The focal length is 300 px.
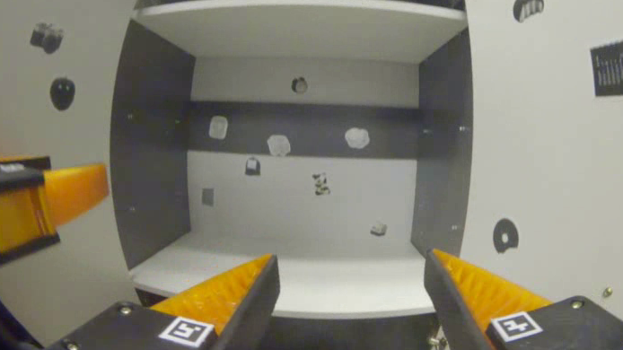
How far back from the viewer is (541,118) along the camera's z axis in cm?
17.5

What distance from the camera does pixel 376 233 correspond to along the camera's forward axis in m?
0.600

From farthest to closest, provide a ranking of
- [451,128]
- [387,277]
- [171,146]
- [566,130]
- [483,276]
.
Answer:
[171,146], [387,277], [451,128], [566,130], [483,276]

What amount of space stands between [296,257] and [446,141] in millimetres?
356

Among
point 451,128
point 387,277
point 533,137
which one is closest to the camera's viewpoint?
point 533,137

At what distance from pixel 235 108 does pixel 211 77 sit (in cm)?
9.8

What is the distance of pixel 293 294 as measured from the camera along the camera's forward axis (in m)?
0.397

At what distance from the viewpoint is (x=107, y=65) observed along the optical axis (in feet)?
0.922

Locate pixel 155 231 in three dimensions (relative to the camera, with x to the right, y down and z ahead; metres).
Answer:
(-0.290, 0.128, 0.478)

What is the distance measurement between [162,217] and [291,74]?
1.367 ft

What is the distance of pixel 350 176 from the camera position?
0.588 m

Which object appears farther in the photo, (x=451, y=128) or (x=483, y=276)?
(x=451, y=128)

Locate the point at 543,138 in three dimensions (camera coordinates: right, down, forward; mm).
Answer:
(183, -26, 175)

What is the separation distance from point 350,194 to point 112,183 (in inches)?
17.35

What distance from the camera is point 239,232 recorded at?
2.022 ft

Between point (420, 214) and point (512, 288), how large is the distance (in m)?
0.474

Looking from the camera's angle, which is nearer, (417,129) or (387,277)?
(387,277)

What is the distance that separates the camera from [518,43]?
0.187 meters

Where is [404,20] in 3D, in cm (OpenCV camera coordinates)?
(11.6, -22.5, 30.8)

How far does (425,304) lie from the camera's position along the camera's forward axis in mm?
352

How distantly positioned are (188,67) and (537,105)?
0.603m

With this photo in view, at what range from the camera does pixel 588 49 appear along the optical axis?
0.355 ft

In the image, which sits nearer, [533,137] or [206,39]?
[533,137]
